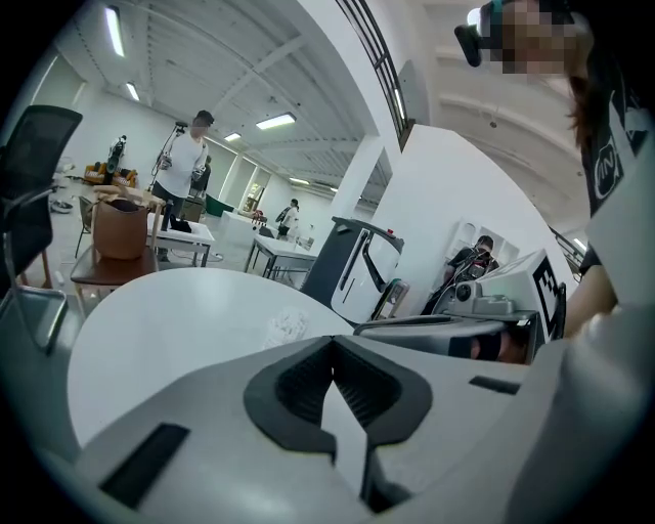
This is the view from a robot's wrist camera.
depth check: the spot at pixel (224, 129) vs the spot at pixel (391, 122), which is farther
the spot at pixel (224, 129)

Find the distance between the spot at pixel (211, 216) and the camera.
about 4.30 m

How much distance separates the camera from the spot at pixel (237, 322)?
about 0.25 m

how far away is the spot at pixel (201, 247) from the camera in this shot
about 0.90 m

